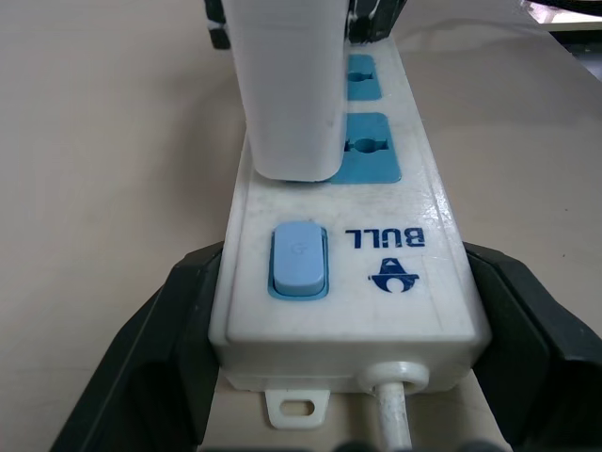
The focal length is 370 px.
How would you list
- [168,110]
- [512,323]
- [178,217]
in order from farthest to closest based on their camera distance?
[168,110], [178,217], [512,323]

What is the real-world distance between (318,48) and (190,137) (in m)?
0.108

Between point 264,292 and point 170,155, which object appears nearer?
point 264,292

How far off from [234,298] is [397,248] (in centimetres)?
3.8

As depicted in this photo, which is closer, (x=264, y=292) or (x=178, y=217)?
(x=264, y=292)

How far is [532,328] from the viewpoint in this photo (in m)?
0.062

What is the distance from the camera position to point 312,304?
0.076m

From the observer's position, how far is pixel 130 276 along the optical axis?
11.3 cm

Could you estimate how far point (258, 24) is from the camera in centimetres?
6.3

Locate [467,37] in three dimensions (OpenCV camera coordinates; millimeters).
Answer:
(103, -118, 228)

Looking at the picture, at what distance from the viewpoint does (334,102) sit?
0.077m

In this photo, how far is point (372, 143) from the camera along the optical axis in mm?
108

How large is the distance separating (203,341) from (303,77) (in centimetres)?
5.4

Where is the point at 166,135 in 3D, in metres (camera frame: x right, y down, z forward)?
(-0.060, -0.041, 0.164)

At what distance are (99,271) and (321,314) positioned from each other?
3.06 inches

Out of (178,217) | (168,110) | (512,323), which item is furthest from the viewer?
(168,110)

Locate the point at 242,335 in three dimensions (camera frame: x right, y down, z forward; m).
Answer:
(-0.011, 0.021, 0.070)

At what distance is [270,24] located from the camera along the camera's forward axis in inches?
2.52

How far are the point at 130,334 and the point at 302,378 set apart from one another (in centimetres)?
3.8

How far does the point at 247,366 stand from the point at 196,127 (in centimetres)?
12.1

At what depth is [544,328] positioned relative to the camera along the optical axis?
0.061m

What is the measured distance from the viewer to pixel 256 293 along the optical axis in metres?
0.077

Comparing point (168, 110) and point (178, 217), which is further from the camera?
point (168, 110)
